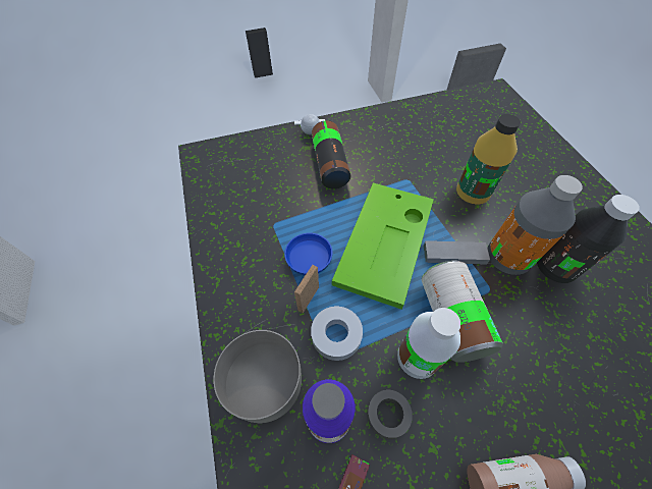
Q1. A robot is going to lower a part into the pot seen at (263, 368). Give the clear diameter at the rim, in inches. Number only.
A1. 4

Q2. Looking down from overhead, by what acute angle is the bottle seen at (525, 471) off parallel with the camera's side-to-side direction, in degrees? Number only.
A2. 7

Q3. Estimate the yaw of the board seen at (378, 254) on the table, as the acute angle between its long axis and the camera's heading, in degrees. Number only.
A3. 22

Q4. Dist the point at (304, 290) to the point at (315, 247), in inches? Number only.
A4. 5

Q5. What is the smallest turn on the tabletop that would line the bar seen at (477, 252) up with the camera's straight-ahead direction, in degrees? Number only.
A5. 87

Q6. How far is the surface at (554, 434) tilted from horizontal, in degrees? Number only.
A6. 0

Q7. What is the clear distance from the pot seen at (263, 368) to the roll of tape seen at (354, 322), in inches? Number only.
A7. 1

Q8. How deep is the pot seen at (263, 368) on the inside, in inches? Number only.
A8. 2

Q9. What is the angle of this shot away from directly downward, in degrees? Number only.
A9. 33

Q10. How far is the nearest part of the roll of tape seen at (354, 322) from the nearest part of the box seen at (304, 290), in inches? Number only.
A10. 1

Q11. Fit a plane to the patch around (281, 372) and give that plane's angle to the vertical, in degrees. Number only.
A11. 90

